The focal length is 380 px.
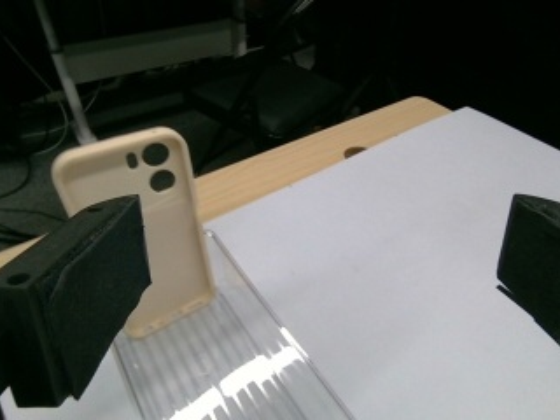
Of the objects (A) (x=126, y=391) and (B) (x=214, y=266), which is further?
(B) (x=214, y=266)

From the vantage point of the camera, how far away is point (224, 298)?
0.352 metres

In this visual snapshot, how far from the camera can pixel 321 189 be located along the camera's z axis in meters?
0.469

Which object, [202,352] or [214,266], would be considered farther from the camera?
[214,266]

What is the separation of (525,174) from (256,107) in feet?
2.111

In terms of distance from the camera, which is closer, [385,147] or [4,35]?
[385,147]

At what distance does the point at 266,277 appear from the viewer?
37.2 centimetres

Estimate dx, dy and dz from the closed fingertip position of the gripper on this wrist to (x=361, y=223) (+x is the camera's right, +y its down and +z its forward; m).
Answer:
(0.077, 0.013, 0.319)

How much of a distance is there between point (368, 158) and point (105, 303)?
0.476m

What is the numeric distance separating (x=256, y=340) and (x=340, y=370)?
0.242 ft

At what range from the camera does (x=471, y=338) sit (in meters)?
0.329

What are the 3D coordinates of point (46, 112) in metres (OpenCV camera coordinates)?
(-1.030, -0.429, 1.719)

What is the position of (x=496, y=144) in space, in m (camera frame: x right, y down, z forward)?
(0.328, -0.100, 0.557)

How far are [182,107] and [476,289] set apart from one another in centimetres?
172.3

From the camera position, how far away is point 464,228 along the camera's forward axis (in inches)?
16.88

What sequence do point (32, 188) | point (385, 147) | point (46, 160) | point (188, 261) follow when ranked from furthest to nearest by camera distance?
point (46, 160) → point (32, 188) → point (385, 147) → point (188, 261)

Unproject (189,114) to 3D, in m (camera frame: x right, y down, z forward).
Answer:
(-0.421, -0.448, 1.804)

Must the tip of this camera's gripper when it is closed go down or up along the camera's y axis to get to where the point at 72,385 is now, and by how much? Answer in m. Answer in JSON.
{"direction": "down", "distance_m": 0.028}

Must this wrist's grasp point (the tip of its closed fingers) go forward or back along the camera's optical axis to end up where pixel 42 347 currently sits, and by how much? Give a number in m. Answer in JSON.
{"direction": "back", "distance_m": 0.050}

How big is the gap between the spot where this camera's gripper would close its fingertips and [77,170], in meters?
0.182

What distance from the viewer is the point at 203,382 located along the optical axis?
296mm

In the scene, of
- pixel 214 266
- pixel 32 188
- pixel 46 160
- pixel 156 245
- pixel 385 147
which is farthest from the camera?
pixel 46 160

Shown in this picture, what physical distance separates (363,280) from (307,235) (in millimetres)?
80

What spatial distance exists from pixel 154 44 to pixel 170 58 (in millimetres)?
88

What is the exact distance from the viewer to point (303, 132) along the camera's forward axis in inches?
42.85

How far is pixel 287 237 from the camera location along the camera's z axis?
1.347 feet

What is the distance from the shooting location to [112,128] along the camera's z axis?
1.694m
